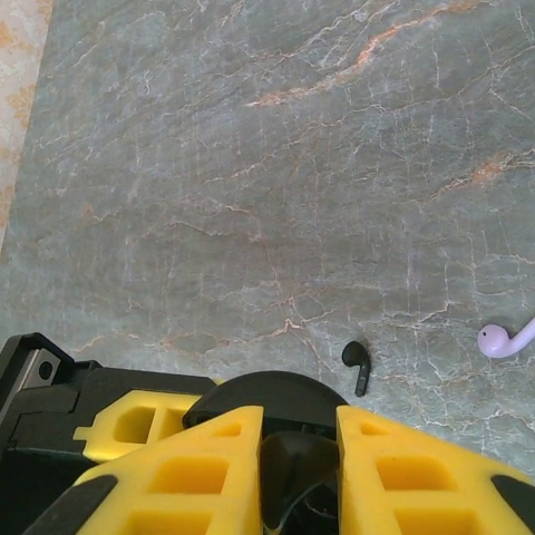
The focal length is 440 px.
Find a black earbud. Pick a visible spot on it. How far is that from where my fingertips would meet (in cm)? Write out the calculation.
Where the fingertips would meet: at (303, 427), depth ~ 9.3 cm
Black earbud: at (356, 356), depth ~ 25.2 cm
Forward = object depth - fingertip depth = 25.2 - 9.3 = 15.9 cm
Right of the fingertips ~ 3.1 cm
Down from the fingertips ~ 1.8 cm
Straight-line distance = sqrt(forward**2 + right**2 + down**2) = sqrt(15.9**2 + 3.1**2 + 1.8**2) = 16.3 cm
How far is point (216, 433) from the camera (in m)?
0.078
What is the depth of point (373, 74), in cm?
27.3
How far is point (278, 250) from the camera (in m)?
0.302
